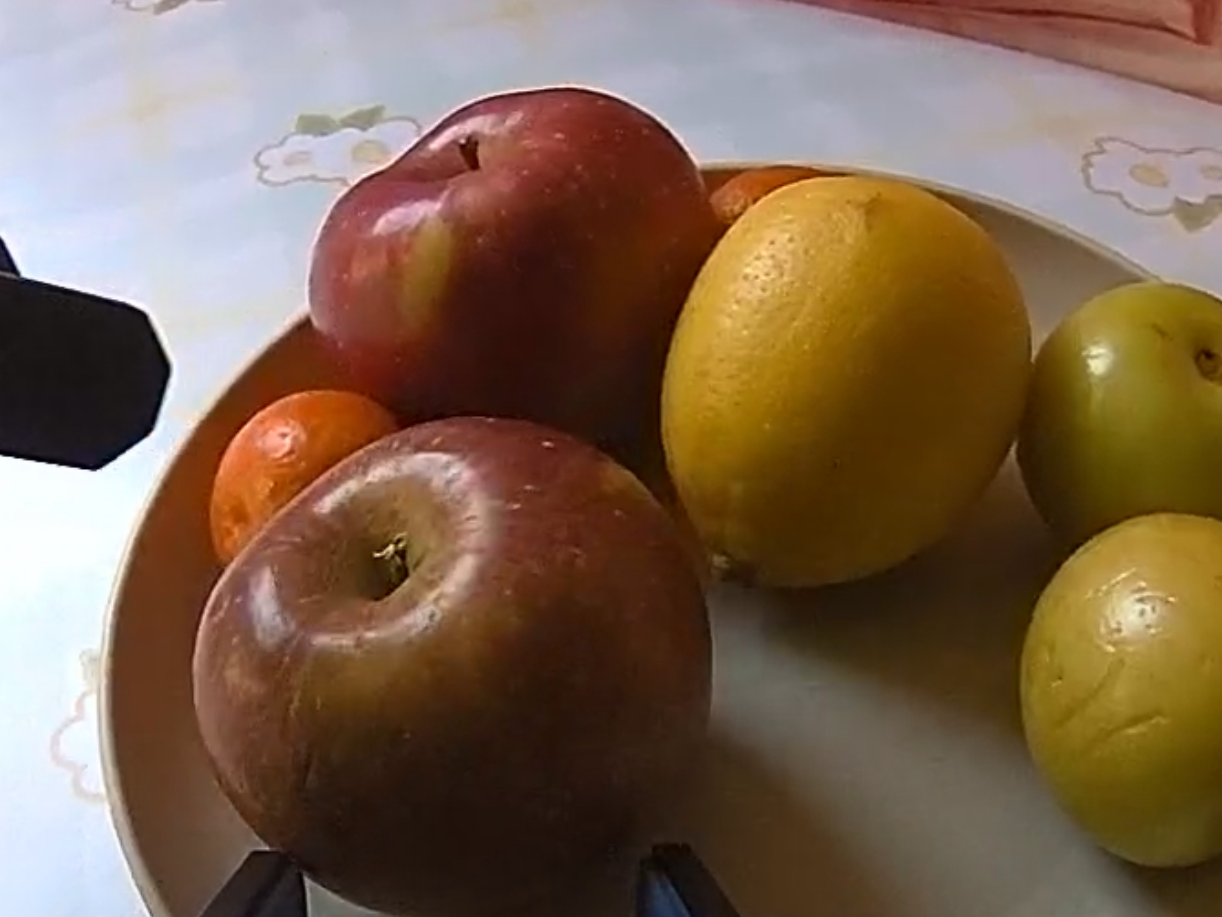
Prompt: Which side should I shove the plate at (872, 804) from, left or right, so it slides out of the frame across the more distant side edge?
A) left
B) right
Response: B) right

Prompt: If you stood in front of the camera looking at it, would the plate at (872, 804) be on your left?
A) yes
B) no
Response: A) yes

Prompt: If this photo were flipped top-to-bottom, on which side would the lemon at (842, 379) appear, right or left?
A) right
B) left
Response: A) right

